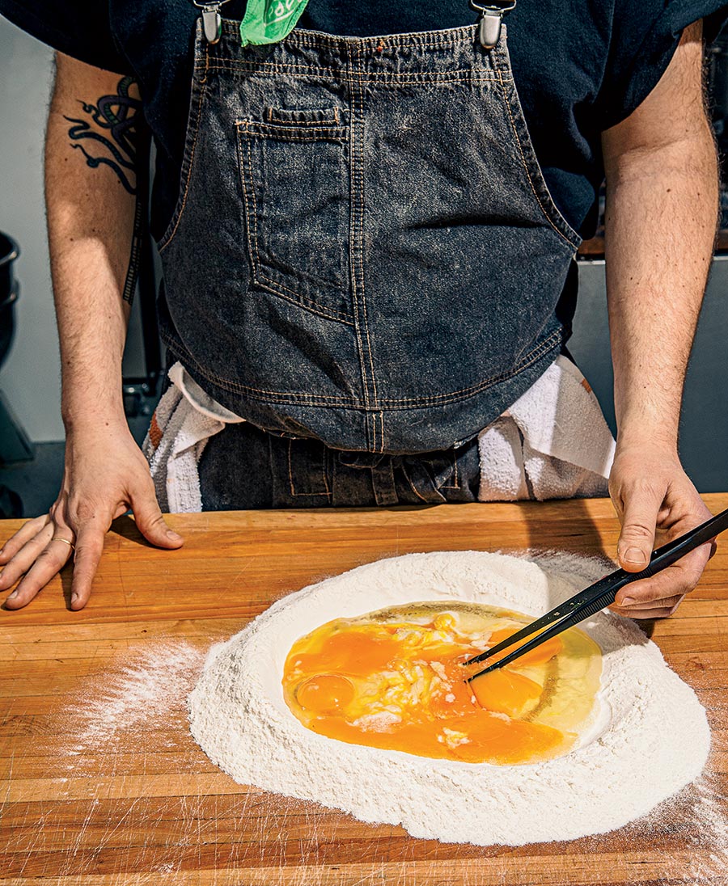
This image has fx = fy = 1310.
Prompt: From where this photo was taken, how far away is the denim bib apron located at (x=361, y=237)? Roughly is fine.
Response: Estimated at 1211 mm.

Prompt: Does the flour mound located at (x=455, y=792) sit beyond the 2000 mm mark from the camera?
Response: no

Prompt: I want to know how far the spot at (x=474, y=73) is from the camera. Roughly is fine.
Response: Looks like 1173 mm.

Prompt: Please compute the straight-line distance between the flour mound located at (x=455, y=792) and the denim bib apron located at (x=361, y=237). Roughly is fine.
Response: Looks like 512 mm.

Prompt: Estimate the real-world distance between the spot at (x=418, y=183) and the spot at (x=274, y=322). Roughly is fine.
Response: Roughly 190 mm.

